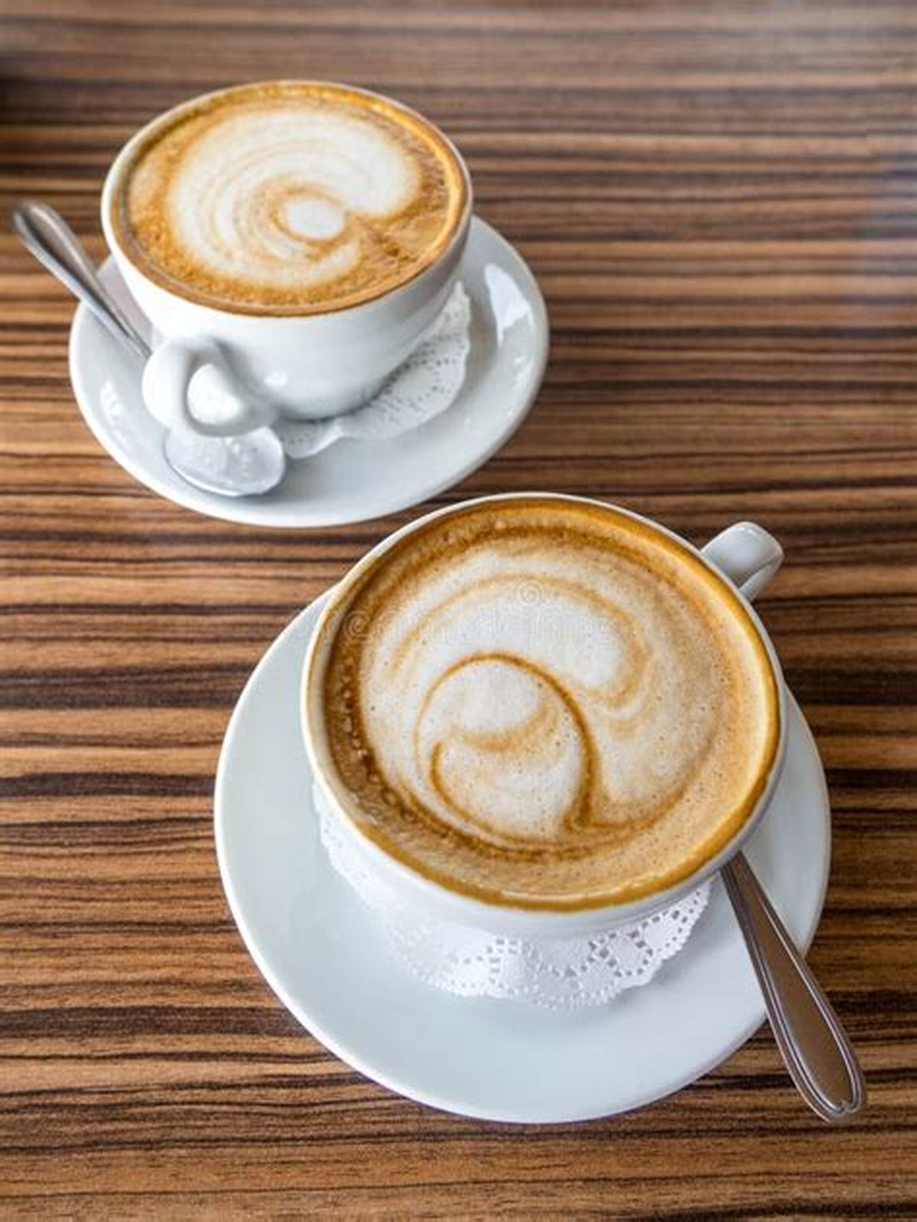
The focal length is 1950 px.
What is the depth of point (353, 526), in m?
0.602
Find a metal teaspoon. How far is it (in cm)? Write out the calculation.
Pixel: (178, 449)
Edges: (16, 205), (256, 492)
Size in the image = sqrt((256 - 16)^2 + (492 - 205)^2) = 374 px
Actual size ≈ 11.5 cm
Depth = focal length * actual size / size in the image = 1950 * 11.5 / 374 = 60.0 cm
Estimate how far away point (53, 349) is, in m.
0.648
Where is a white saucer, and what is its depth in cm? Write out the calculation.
Pixel: (478, 1029)
Edges: (223, 872), (763, 1018)
Size in the image = sqrt((763 - 223)^2 + (1018 - 872)^2) = 559 px
Actual size ≈ 14.0 cm
Depth = focal length * actual size / size in the image = 1950 * 14.0 / 559 = 48.8 cm
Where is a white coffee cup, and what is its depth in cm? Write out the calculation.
Pixel: (443, 903)
Edges: (378, 892), (780, 563)
Size in the image = sqrt((780 - 378)^2 + (892 - 563)^2) = 519 px
Actual size ≈ 12.3 cm
Depth = focal length * actual size / size in the image = 1950 * 12.3 / 519 = 46.2 cm
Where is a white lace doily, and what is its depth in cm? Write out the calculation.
Pixel: (515, 956)
Edges: (337, 871), (654, 971)
Size in the image = sqrt((654 - 337)^2 + (971 - 871)^2) = 332 px
Actual size ≈ 8.3 cm
Depth = focal length * actual size / size in the image = 1950 * 8.3 / 332 = 48.8 cm
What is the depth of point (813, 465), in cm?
62.2
